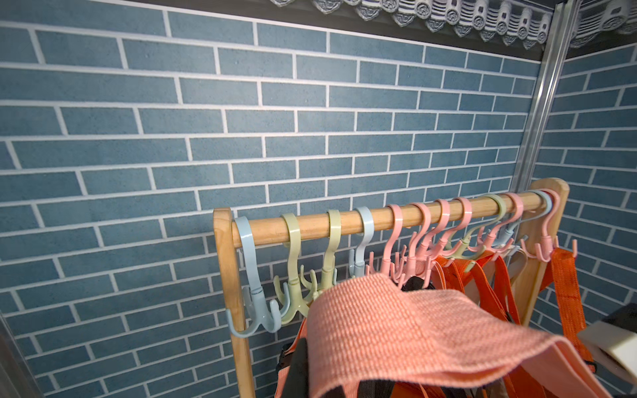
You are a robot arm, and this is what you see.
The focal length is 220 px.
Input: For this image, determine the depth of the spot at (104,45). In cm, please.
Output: 30.0 cm
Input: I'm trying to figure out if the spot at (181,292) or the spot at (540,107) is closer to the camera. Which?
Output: the spot at (181,292)
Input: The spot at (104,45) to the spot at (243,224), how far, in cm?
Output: 30.7 cm
